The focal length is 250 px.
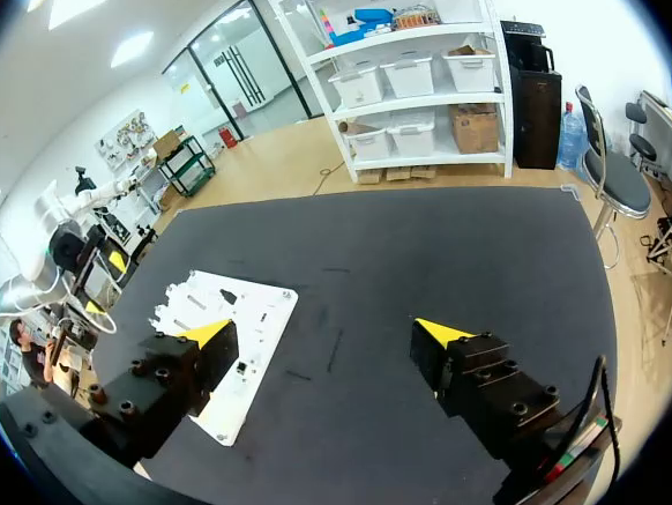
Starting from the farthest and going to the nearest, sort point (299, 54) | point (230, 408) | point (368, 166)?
point (368, 166) > point (299, 54) > point (230, 408)

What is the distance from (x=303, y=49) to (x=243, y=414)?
1.572 metres

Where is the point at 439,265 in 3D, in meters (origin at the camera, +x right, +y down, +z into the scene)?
(0.136, 0.018, 0.304)

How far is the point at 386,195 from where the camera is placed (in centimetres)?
42.9

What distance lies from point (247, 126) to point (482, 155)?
3400mm

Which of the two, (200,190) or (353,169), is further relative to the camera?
(200,190)

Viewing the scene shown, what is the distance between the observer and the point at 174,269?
54.4 centimetres

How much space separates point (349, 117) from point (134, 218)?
11.821 feet

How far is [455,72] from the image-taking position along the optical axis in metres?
0.887

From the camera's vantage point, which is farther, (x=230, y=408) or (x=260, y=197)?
(x=260, y=197)

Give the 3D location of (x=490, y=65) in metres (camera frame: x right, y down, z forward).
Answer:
(0.785, -0.924, 0.764)

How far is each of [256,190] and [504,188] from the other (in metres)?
2.128

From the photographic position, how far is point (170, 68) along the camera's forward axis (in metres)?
2.492

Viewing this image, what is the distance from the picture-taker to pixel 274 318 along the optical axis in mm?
317

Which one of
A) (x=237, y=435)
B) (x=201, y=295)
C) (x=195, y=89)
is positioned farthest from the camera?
(x=195, y=89)

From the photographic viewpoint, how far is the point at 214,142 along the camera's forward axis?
3.579 metres

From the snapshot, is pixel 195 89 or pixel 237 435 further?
pixel 195 89

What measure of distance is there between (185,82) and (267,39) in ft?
5.573

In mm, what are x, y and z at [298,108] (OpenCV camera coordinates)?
(-523, -2006, 2955)

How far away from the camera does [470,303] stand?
0.255 m

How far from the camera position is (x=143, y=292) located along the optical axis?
21.42 inches

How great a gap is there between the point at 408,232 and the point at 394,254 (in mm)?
44

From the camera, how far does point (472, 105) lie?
3.571 feet
